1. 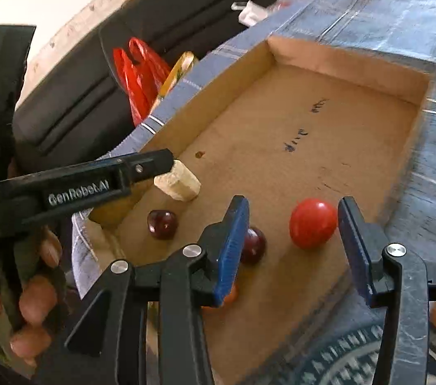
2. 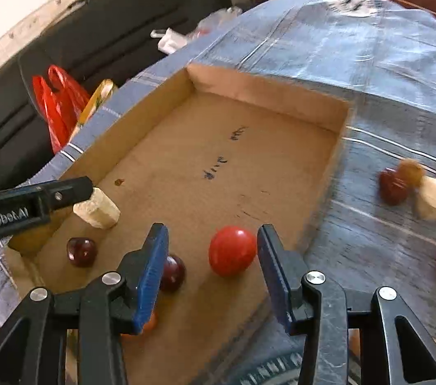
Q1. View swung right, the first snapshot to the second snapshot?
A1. yes

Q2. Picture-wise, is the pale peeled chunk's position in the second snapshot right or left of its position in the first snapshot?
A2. left

